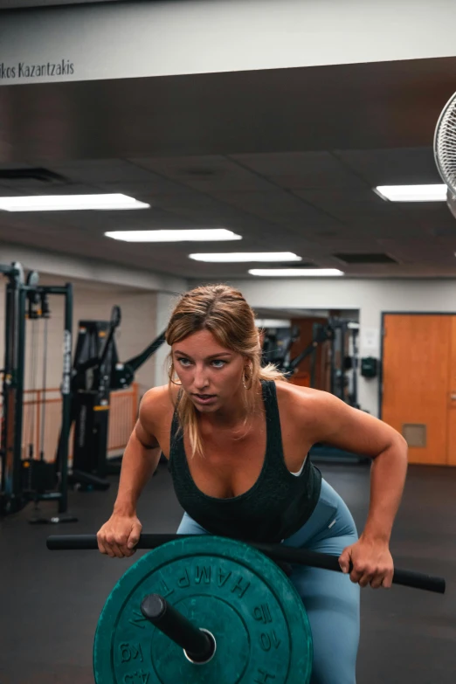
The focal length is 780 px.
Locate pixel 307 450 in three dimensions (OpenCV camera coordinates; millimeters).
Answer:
(148, 201, 1454)

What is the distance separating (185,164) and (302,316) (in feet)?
40.7

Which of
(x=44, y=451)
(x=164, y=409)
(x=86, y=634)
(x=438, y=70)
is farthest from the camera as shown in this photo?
(x=44, y=451)

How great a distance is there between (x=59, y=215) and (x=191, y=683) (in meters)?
4.92

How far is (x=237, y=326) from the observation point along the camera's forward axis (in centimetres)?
132

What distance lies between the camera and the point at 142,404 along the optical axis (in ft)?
5.12

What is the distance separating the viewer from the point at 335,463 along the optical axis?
952 cm

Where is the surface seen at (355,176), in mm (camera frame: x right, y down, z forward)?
(694, -906, 4277)

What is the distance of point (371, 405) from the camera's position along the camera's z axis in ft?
32.9

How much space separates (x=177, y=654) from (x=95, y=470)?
661 cm

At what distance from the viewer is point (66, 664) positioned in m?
3.19

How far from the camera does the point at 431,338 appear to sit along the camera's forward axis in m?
9.84

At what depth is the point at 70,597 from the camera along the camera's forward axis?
407 cm

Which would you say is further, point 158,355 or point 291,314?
point 291,314

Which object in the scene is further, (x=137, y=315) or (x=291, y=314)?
(x=291, y=314)

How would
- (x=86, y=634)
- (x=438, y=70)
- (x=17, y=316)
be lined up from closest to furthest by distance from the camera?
(x=438, y=70)
(x=86, y=634)
(x=17, y=316)

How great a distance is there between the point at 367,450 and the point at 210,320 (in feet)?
1.35

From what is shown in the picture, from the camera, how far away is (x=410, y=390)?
9.90 m

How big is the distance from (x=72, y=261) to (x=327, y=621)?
7.27m

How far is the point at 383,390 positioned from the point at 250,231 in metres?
4.31

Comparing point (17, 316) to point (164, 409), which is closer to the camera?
point (164, 409)

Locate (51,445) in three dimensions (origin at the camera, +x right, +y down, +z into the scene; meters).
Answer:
(-2.18, 1.28, 9.64)

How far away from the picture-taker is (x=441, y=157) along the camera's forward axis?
1.61m
